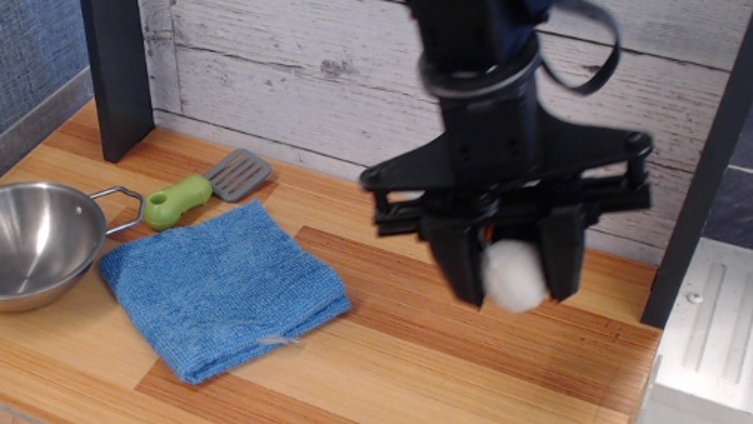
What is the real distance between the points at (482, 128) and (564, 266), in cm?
7.1
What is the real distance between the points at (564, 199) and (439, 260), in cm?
5.3
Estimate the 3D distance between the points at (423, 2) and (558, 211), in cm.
9.4
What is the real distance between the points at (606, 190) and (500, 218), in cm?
3.9
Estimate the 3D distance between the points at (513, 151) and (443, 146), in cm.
3.7
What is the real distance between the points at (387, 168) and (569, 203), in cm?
6.8
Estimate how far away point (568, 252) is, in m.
0.34
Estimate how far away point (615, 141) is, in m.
0.31
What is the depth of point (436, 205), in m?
0.34
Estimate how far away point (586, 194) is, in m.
0.32
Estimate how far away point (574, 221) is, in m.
0.33
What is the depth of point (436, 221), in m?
0.34
